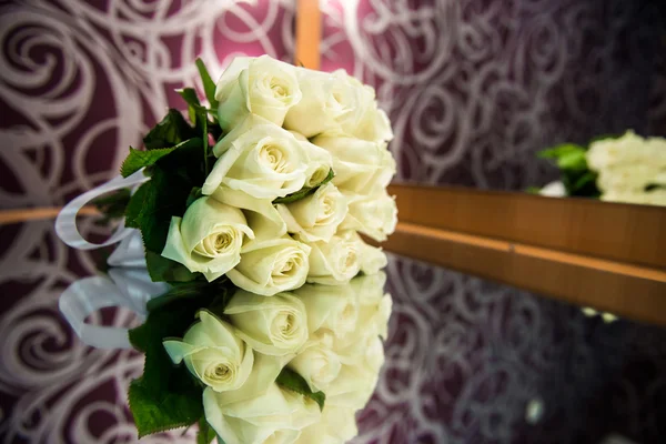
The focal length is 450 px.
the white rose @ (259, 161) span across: 6.0 cm
